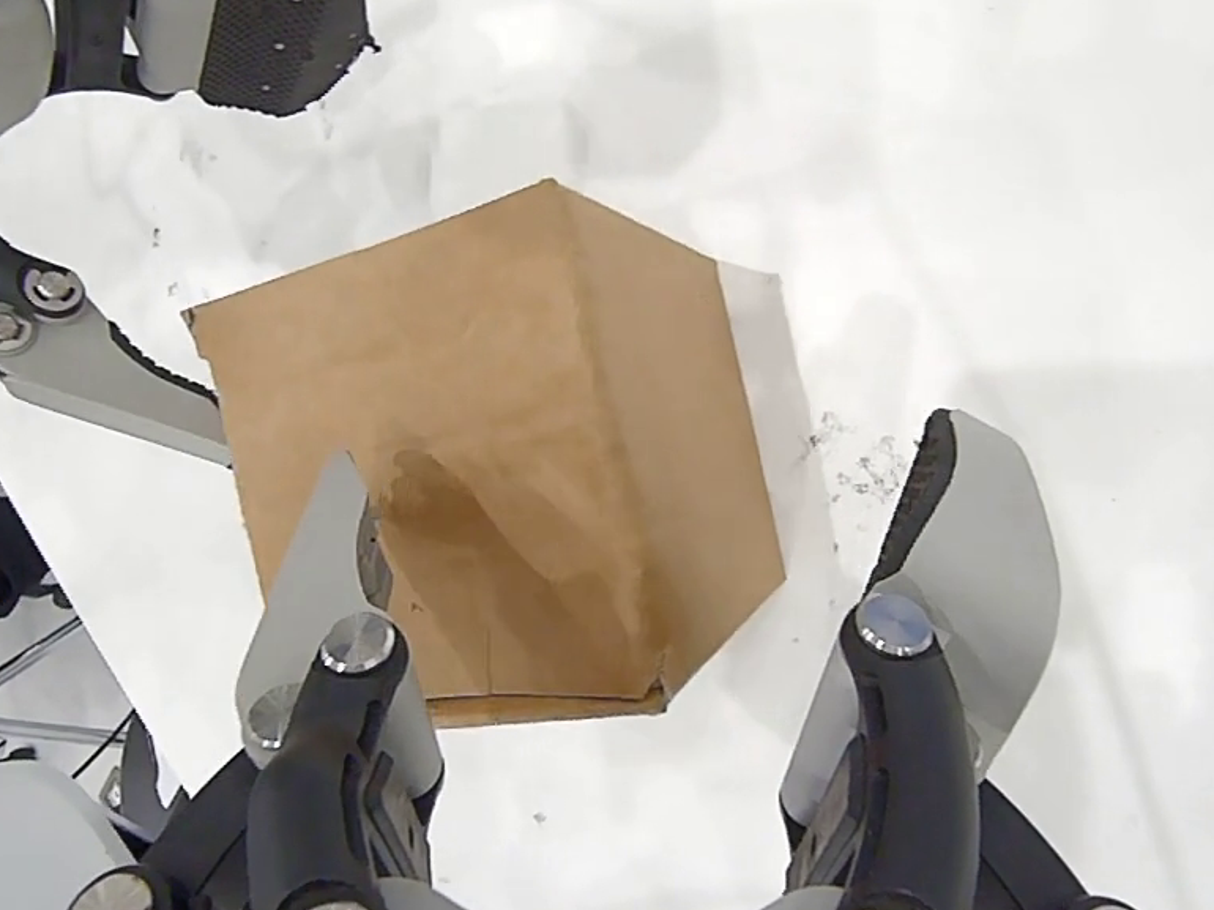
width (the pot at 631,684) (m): No pot in view
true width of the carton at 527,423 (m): 0.083
